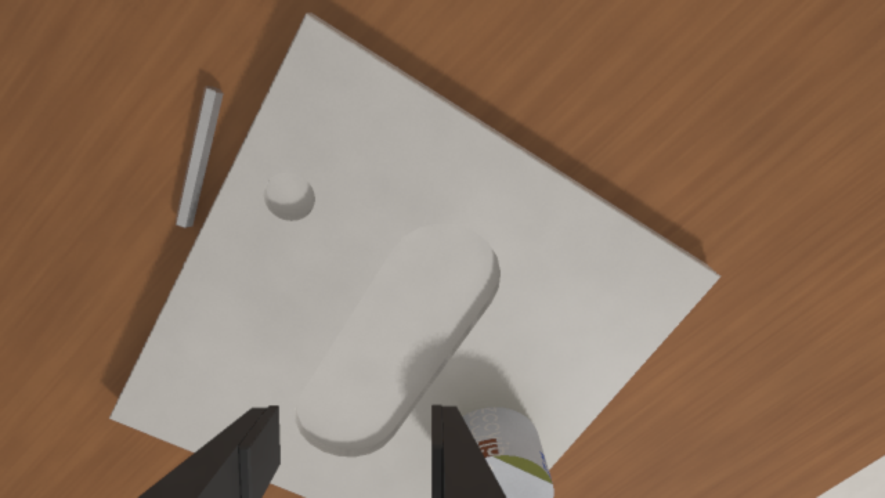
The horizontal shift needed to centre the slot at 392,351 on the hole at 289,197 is 7.2 centimetres.
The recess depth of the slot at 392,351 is 0.5 centimetres.
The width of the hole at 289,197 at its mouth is 1.8 centimetres.
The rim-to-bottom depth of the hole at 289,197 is 0.5 centimetres.
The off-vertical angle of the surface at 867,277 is 90°.
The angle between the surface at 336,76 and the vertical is 90°.
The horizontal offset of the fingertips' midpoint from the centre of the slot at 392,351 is 3.3 centimetres.
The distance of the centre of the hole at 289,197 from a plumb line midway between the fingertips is 4.3 centimetres.
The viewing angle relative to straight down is 23°.
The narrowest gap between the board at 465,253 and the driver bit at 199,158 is 0.4 centimetres.
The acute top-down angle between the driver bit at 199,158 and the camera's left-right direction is 69°.
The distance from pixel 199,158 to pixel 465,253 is 9.9 centimetres.
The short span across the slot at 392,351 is 4.3 centimetres.
